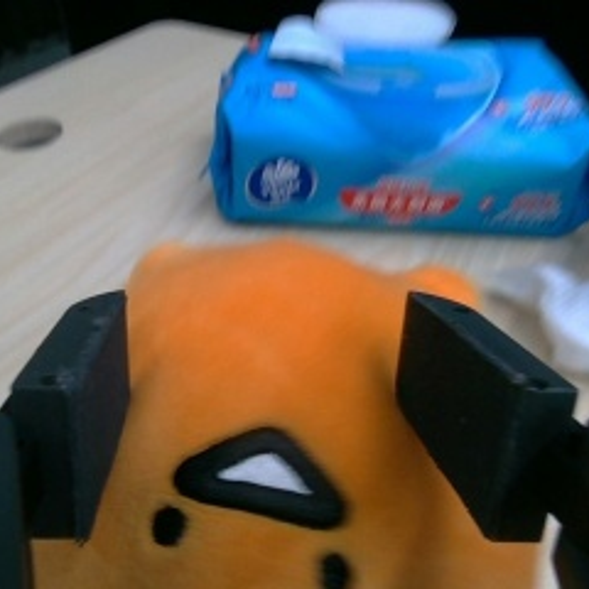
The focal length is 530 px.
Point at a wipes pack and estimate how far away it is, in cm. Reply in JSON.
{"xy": [411, 138], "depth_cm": 26.2}
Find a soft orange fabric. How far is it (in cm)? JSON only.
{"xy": [266, 320], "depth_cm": 13.7}
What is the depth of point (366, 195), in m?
0.277
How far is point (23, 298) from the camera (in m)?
0.272
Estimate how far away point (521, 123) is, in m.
0.263
